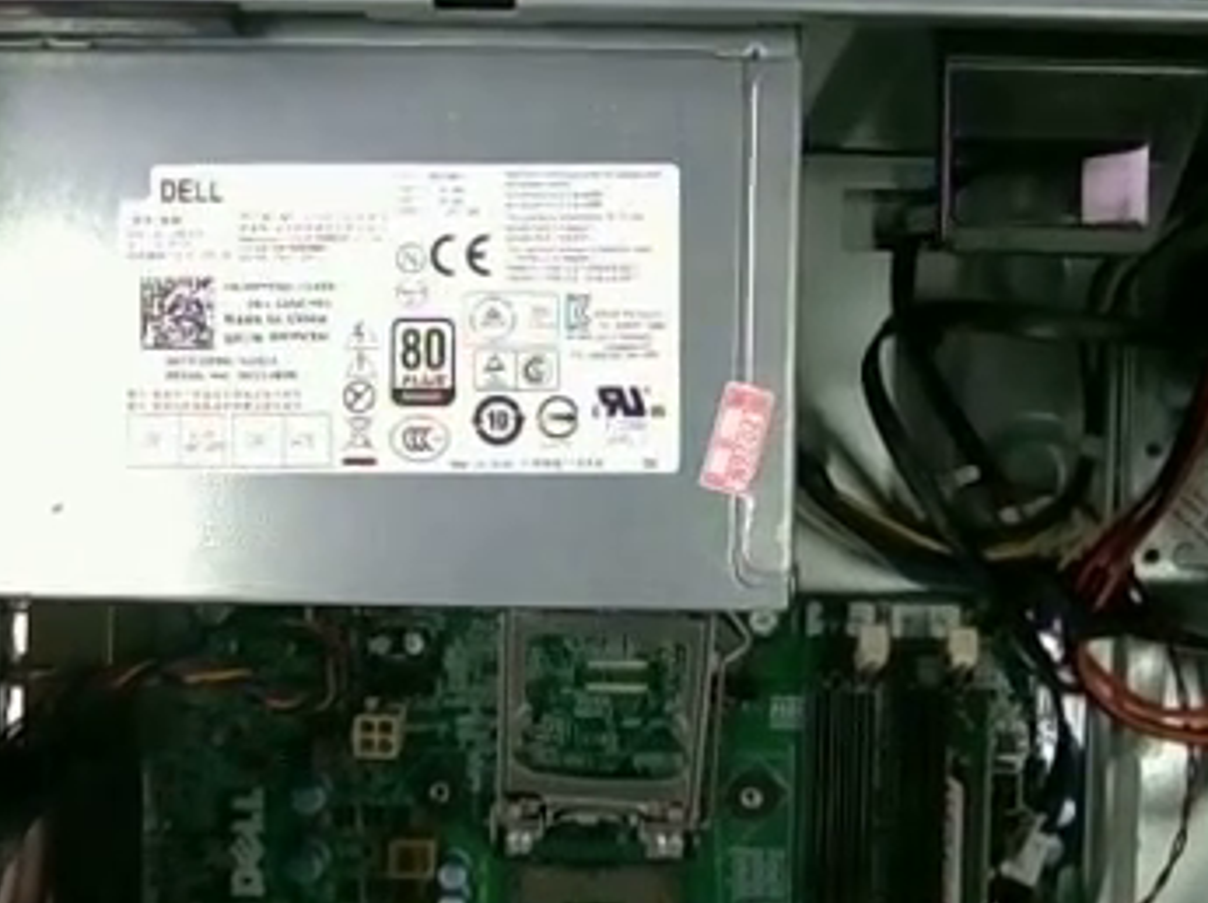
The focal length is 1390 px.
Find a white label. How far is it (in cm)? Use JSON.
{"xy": [365, 320], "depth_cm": 19.1}
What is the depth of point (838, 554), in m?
0.339
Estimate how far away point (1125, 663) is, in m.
0.319
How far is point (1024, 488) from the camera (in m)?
0.337
